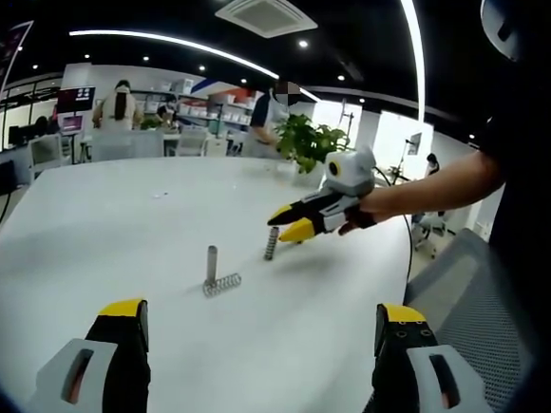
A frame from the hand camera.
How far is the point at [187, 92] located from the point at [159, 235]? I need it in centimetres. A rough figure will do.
494 cm
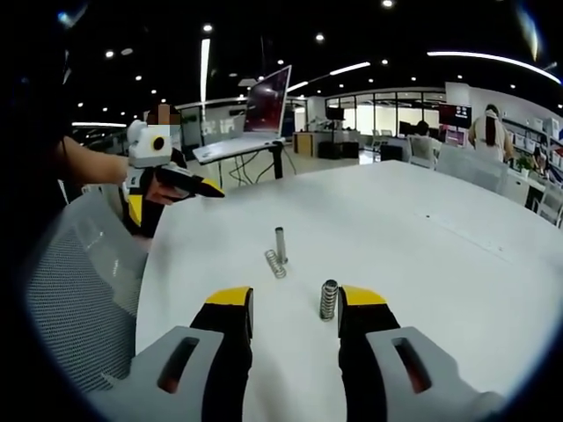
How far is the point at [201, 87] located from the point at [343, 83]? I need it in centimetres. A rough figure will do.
432 cm
